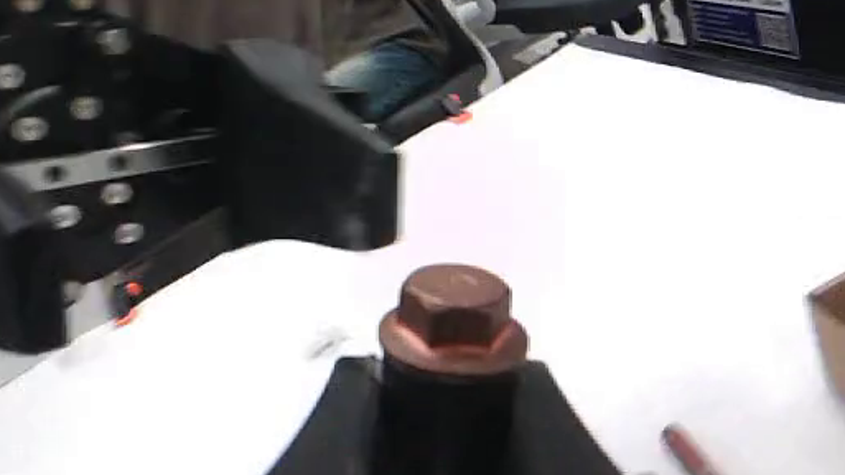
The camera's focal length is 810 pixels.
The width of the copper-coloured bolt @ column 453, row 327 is 2 cm.
